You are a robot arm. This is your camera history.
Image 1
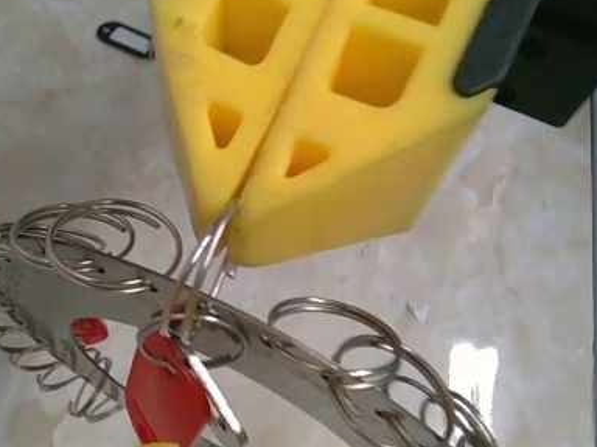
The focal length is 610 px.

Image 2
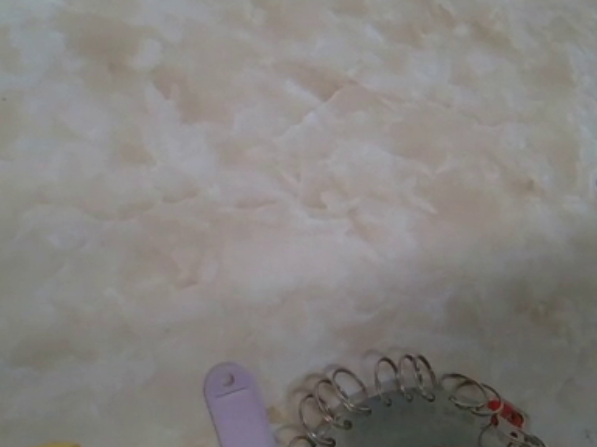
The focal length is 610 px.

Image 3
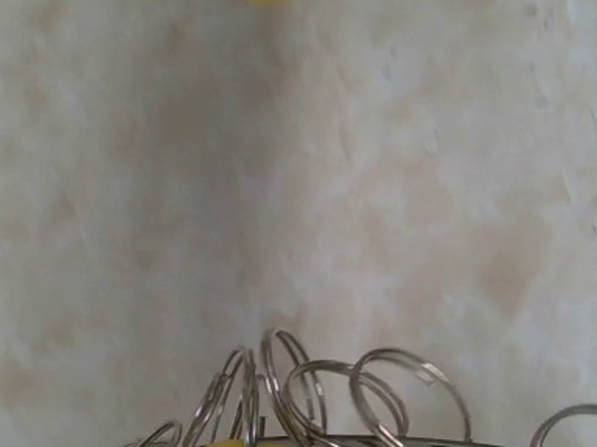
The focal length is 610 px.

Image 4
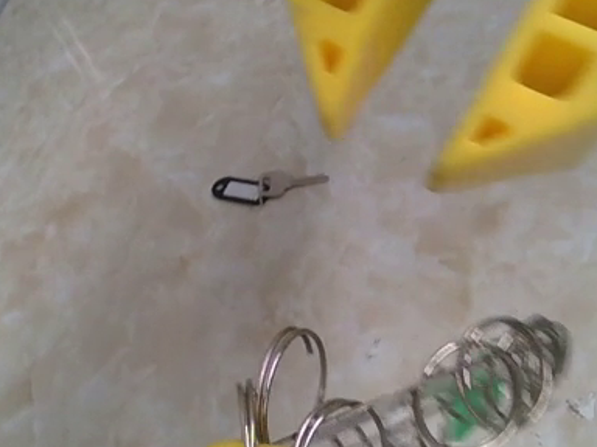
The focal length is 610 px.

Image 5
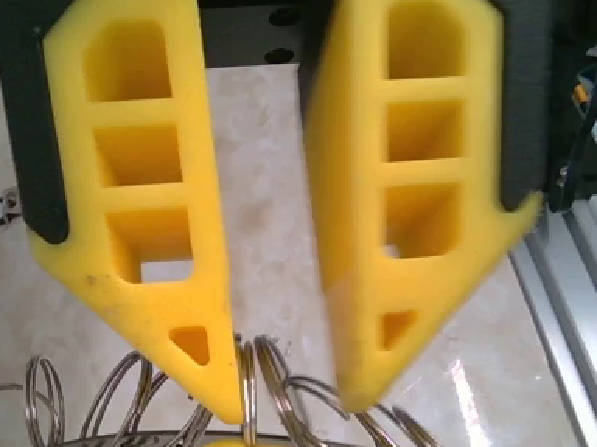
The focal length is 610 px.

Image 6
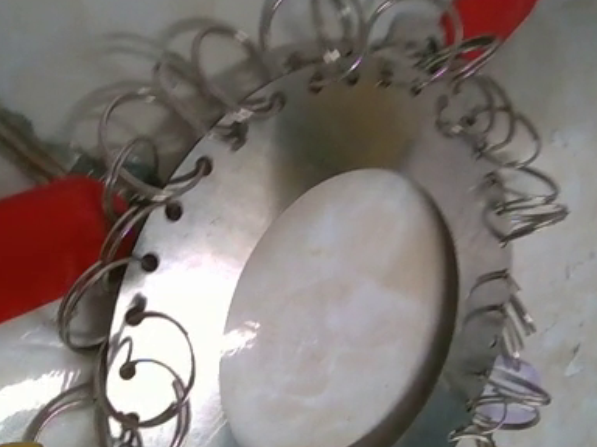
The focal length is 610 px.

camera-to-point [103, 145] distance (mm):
117
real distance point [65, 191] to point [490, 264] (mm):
142
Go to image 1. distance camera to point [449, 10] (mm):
85
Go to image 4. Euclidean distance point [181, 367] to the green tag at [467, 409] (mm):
177
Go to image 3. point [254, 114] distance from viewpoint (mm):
366
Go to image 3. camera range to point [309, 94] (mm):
354
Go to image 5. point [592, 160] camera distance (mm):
421
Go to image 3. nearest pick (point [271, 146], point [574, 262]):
point [574, 262]
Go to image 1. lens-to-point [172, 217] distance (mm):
356
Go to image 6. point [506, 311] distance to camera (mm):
209
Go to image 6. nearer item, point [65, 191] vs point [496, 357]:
point [65, 191]
